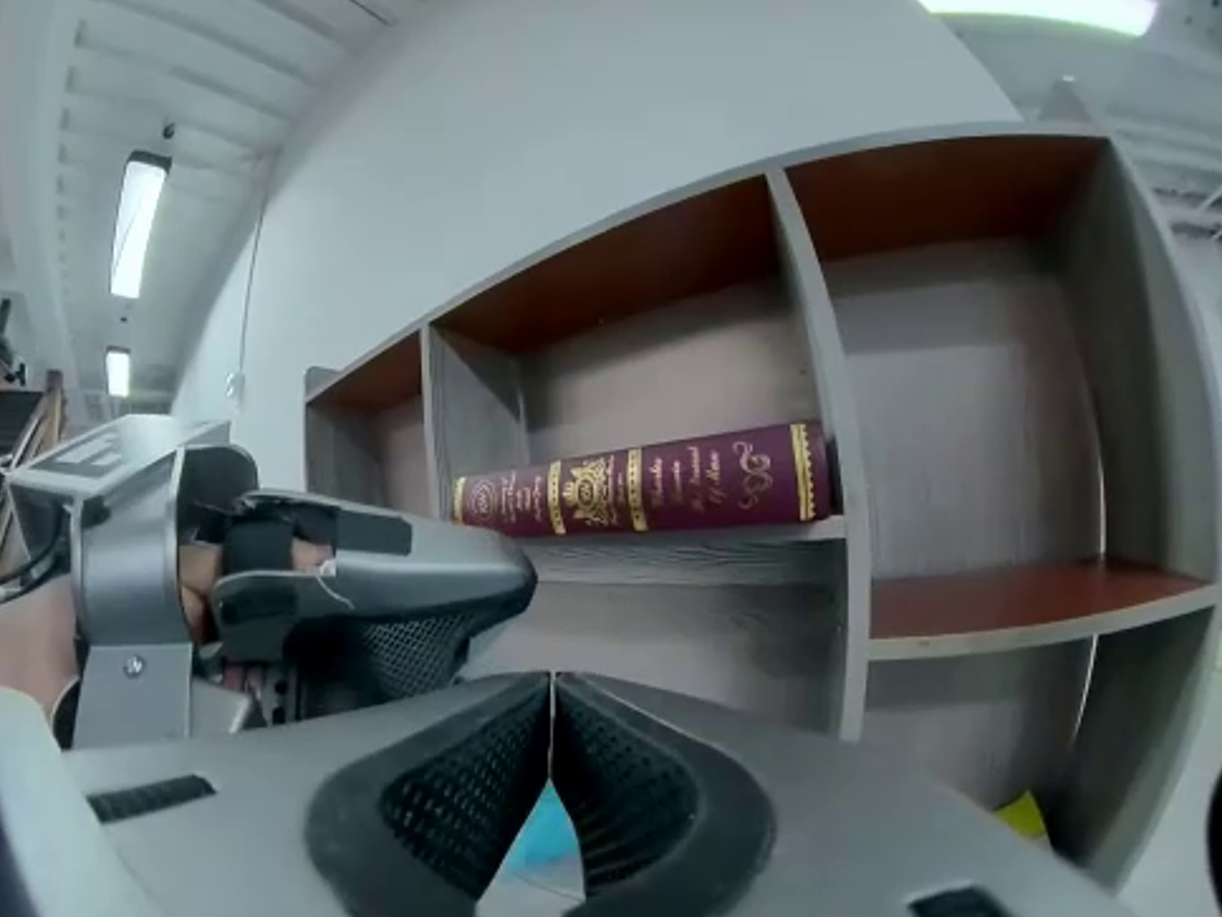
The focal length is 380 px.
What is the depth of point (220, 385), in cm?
136.6
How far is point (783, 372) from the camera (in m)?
0.29
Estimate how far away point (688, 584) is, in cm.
33.8
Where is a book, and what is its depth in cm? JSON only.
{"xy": [753, 476], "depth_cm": 15.5}
